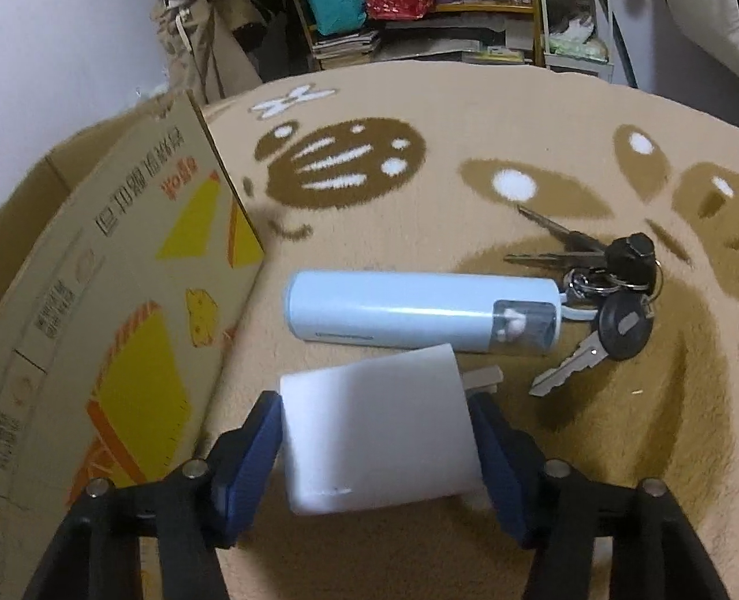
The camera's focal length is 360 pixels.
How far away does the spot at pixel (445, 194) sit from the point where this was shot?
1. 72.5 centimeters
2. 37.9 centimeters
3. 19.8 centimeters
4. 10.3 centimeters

3

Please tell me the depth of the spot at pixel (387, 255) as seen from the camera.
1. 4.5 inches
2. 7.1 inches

2

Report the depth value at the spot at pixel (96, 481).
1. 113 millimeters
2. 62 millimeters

2

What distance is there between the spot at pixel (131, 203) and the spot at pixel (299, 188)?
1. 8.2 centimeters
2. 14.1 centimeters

2

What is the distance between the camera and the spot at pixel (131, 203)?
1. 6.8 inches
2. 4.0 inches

2

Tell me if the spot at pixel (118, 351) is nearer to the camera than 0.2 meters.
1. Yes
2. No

1

